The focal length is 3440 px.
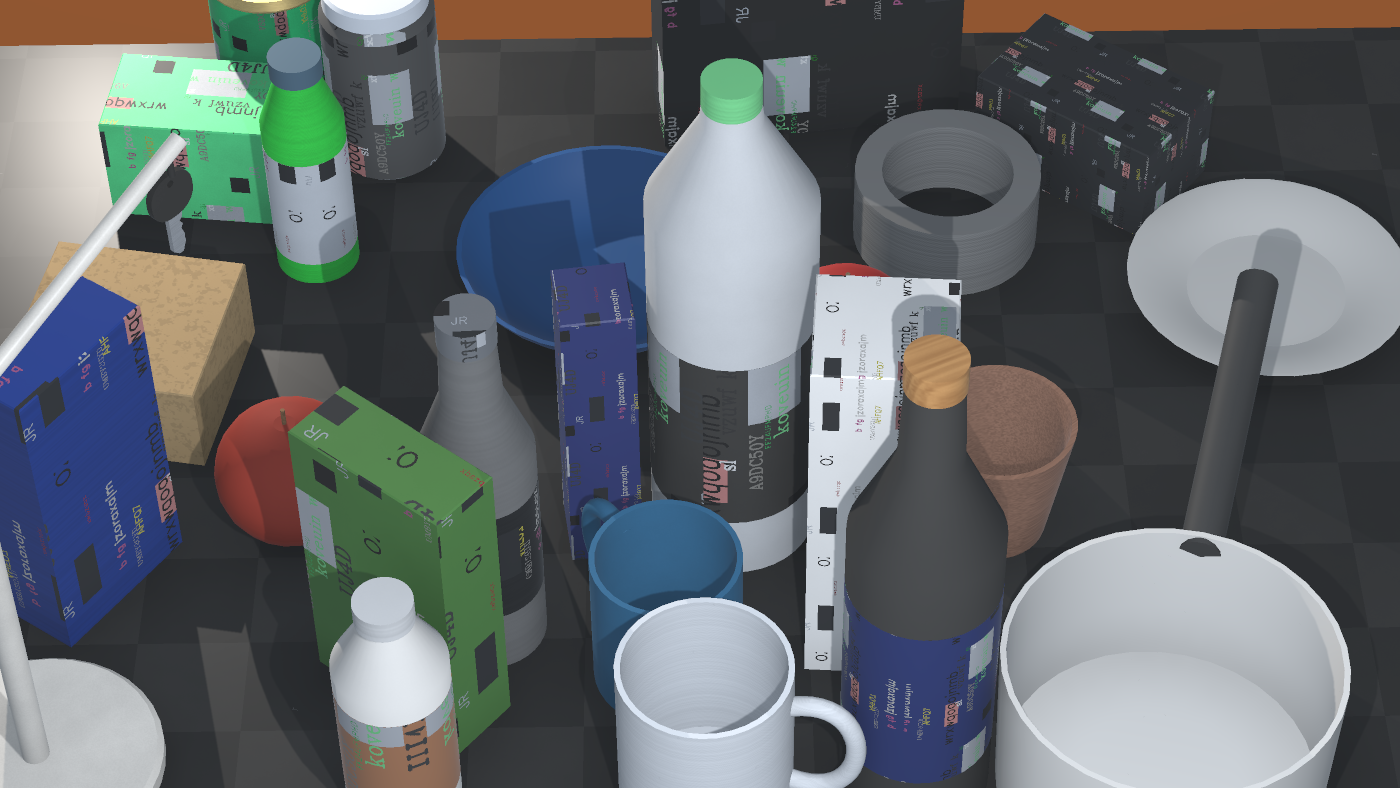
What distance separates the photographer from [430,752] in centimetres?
168.4

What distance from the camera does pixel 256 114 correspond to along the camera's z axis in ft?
6.53

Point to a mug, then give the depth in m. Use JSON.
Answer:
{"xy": [716, 691], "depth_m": 1.743}

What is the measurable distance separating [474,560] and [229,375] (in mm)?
307

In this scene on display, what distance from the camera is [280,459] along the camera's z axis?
180.6 centimetres

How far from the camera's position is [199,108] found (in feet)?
6.55

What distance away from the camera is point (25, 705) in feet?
5.60

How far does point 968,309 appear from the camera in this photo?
77.82 inches

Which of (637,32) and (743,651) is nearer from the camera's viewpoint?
(743,651)

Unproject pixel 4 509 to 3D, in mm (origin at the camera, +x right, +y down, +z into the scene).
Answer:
(-354, 59, 1754)

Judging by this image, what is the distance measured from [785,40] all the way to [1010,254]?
7.37 inches

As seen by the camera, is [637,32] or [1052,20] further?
[637,32]

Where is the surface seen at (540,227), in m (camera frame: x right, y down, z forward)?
(-0.093, -0.097, 2.013)

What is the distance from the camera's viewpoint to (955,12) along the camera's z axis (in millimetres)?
2029

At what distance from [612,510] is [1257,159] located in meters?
0.52

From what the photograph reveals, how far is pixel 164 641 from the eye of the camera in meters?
1.81

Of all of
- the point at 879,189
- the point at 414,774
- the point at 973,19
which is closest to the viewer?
the point at 414,774

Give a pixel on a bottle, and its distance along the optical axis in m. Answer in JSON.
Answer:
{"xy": [733, 317], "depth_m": 1.701}

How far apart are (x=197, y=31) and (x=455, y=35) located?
0.18 metres
